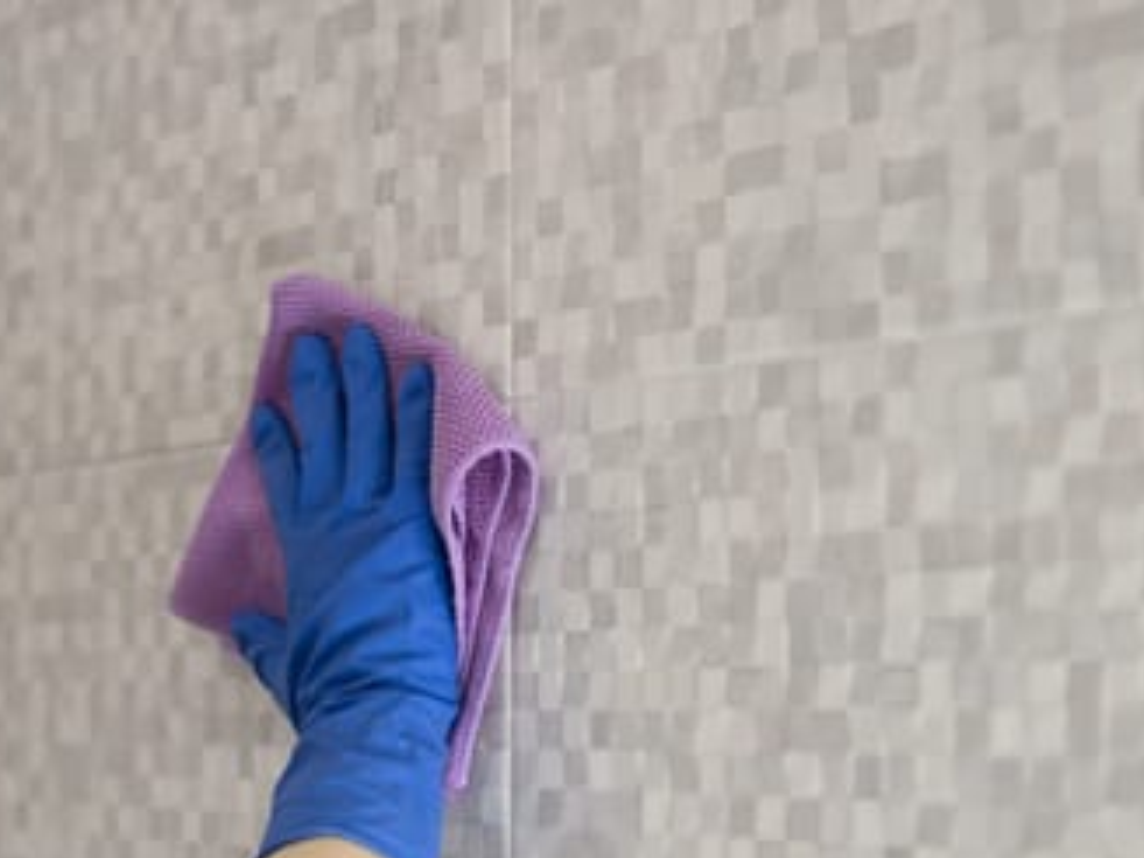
Would the microfiber cloth near (456, 495) be more than 2.7 meters from the camera in this shot?
no
Along the viewing direction, how far away is the spot at pixel (502, 54)? Round it.
1.3 meters
Tell me the distance from the viewpoint to the blue rubber glove near (358, 607). Round it.
1.2 meters
The spot at pixel (659, 124) — depth? Round it.
1.2 meters
Kindly provide the distance between the microfiber cloth near (456, 495) and the spot at pixel (502, 54). Round it.
0.2 meters
Is the spot at pixel (232, 260) less than 2.5 meters away from where the picture was taken?
yes
From where this photo was taken, how far away is the spot at pixel (823, 502)? Round it.
1.1 meters
Estimate how far the blue rubber glove near (358, 607) lies from the spot at pixel (659, 124) in the physical scene. Round it.
0.2 meters
